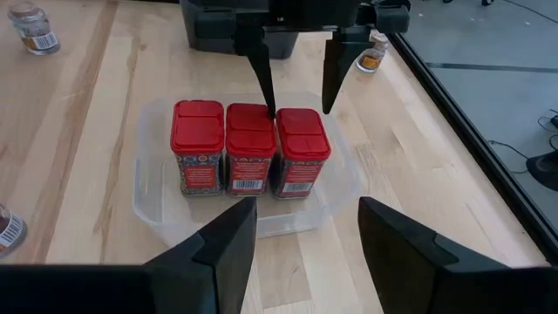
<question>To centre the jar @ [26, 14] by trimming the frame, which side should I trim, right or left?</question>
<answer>Right.</answer>
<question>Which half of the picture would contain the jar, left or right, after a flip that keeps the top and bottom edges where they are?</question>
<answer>Right.</answer>
